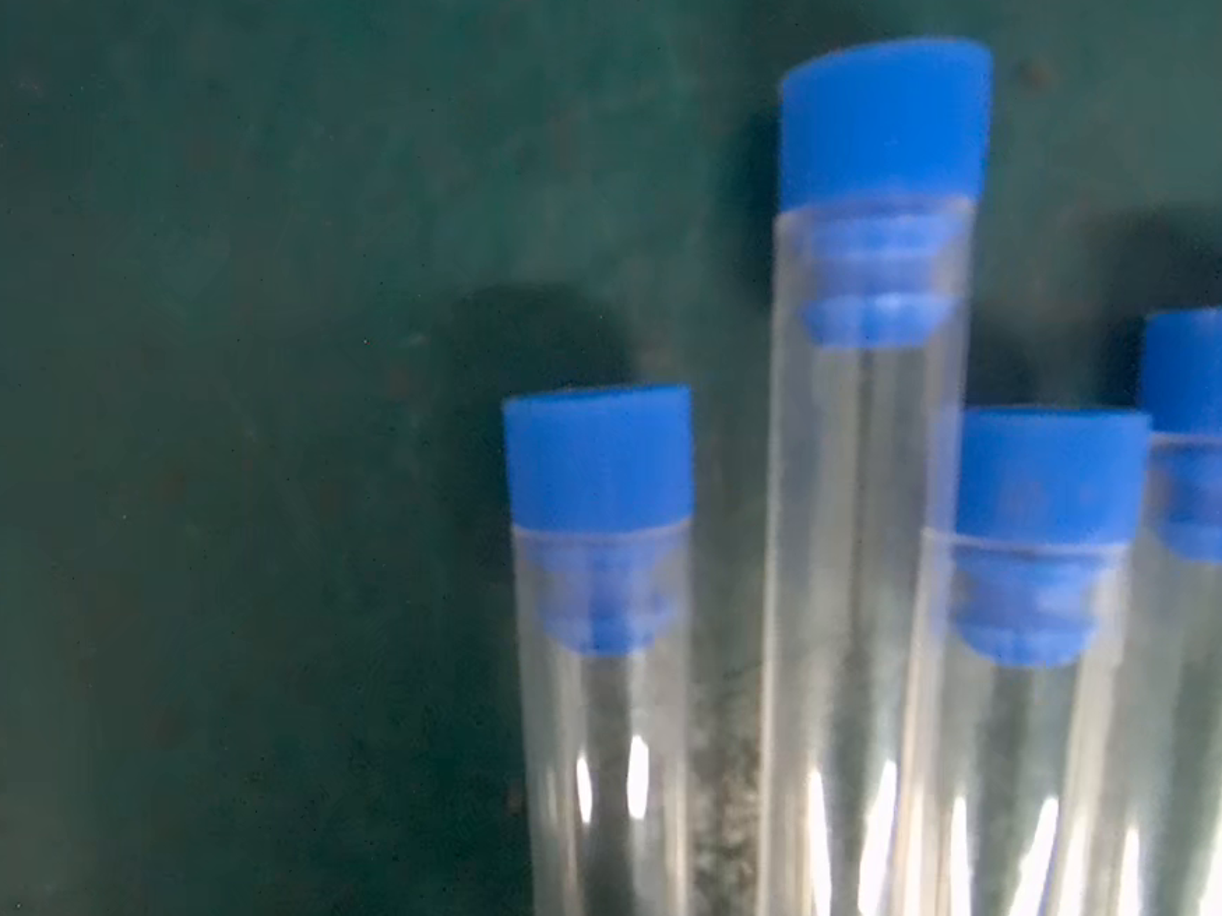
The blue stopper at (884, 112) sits 7.0 cm from the camera.
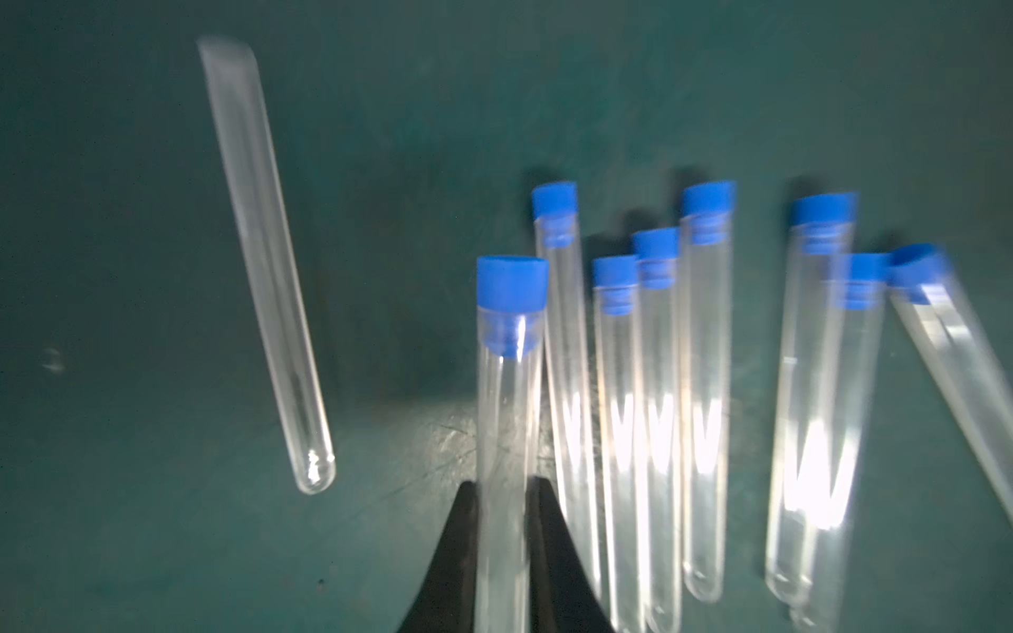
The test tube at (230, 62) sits 12.1 cm from the camera.
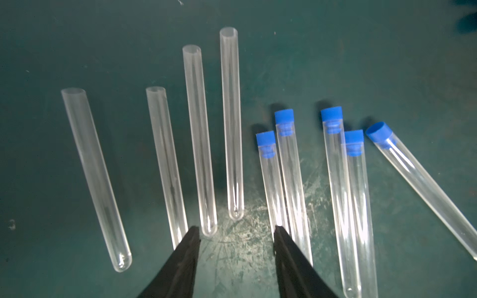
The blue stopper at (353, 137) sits 13.9 cm from the camera.
